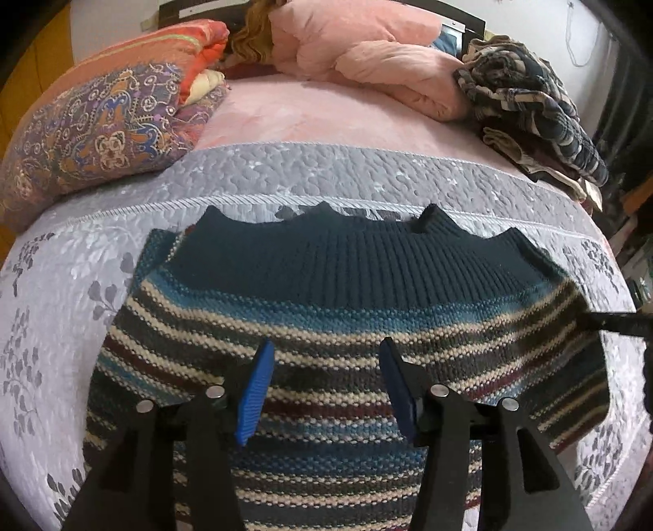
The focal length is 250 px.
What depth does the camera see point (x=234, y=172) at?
30.7cm

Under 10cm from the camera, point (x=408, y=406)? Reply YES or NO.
YES

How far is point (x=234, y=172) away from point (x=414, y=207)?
24.6cm

